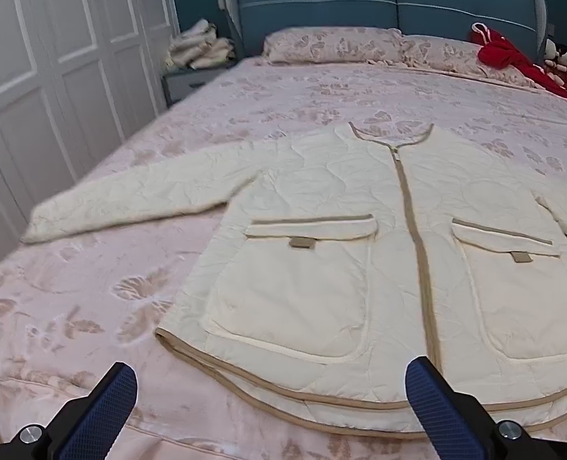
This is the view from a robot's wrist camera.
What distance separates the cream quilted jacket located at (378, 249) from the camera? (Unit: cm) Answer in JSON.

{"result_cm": 36.6}

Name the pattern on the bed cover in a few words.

Floral and leaf print

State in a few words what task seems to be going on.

Folding a jacket on a bed

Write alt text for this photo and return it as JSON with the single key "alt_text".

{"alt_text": "A cream quilted jacket with tan trim laid out on a bed with a pink floral cover, with two dark gripper fingers at the bottom of the view."}

